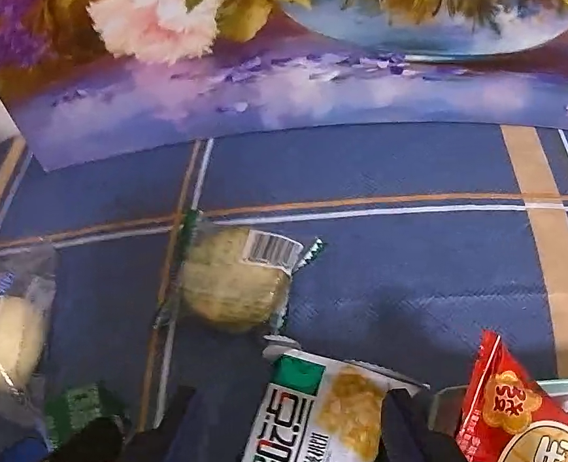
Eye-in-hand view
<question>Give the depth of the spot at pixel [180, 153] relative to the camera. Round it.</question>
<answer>Around 27cm.</answer>
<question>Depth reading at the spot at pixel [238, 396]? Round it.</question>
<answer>Around 17cm.</answer>
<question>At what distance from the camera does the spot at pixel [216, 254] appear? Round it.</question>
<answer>Around 19cm.</answer>
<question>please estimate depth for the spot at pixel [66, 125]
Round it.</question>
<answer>Around 27cm.</answer>
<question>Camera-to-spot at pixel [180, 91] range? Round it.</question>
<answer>Around 24cm.</answer>
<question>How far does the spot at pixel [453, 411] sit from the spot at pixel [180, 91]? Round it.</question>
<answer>Around 23cm.</answer>
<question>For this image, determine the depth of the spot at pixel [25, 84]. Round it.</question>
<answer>Around 24cm.</answer>
